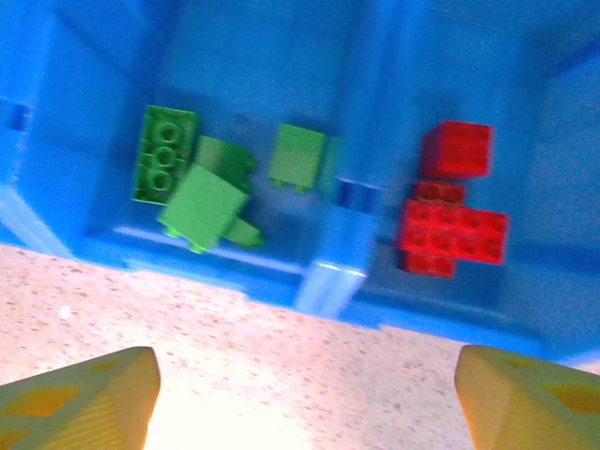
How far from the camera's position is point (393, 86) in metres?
0.161

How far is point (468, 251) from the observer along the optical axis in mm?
227

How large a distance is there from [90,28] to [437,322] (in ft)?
0.817

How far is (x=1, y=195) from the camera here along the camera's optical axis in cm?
16.5

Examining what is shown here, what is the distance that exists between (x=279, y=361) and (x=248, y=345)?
0.026 m

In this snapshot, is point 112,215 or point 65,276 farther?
point 65,276

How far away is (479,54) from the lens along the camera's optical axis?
0.857 ft

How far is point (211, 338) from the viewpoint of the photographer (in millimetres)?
268

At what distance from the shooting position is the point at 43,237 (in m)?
0.195

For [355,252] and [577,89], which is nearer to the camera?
[355,252]

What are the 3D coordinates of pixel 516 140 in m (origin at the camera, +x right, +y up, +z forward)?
(0.154, 0.063, 0.260)

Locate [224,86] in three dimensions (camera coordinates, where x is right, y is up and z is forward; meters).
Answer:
(-0.055, 0.102, 0.262)

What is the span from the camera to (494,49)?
26.0cm

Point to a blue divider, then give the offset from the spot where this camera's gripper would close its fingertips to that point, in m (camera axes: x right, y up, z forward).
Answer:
[342,226], offset (0.016, 0.036, 0.065)

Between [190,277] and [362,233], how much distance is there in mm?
110

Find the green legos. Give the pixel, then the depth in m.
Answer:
(198, 183), 0.207 m

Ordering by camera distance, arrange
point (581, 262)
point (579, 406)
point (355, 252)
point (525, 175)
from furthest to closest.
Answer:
point (525, 175)
point (581, 262)
point (355, 252)
point (579, 406)

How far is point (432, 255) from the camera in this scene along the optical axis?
0.801 ft

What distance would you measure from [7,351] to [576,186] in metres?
0.393
